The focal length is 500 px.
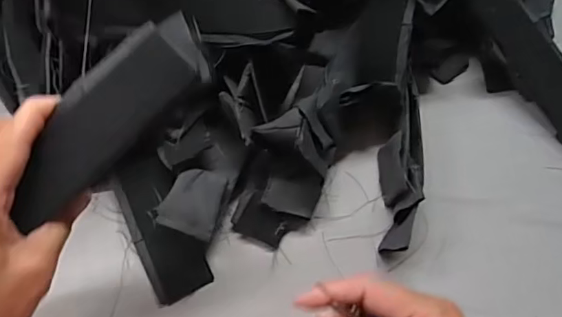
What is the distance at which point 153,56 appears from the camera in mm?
288

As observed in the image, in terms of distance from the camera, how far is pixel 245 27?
397 millimetres

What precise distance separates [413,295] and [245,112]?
0.197 metres

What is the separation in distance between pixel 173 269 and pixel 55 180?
14.6 centimetres

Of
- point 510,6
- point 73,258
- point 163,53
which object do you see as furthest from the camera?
point 510,6

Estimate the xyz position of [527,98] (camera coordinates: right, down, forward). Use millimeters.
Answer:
(234, -57, 472)

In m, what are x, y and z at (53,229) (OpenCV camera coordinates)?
(-0.127, 0.039, 0.290)

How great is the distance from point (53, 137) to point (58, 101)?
0.021 metres

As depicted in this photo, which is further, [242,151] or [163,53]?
[242,151]

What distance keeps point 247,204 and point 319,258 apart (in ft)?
0.239

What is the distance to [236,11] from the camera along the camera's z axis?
1.306ft

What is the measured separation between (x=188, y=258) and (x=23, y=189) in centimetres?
15.6

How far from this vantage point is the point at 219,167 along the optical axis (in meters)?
0.421

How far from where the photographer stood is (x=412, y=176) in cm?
40.2

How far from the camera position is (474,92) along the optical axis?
492 mm

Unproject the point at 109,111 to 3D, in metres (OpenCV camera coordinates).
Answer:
(-0.098, -0.027, 0.287)

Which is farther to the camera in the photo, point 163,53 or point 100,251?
point 100,251

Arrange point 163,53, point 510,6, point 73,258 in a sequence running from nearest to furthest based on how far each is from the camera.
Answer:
1. point 163,53
2. point 73,258
3. point 510,6

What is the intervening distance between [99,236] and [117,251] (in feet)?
0.066

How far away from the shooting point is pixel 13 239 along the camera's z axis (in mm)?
273

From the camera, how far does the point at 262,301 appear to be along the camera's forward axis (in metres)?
0.404

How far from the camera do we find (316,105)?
0.412 m

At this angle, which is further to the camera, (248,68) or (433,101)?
(433,101)
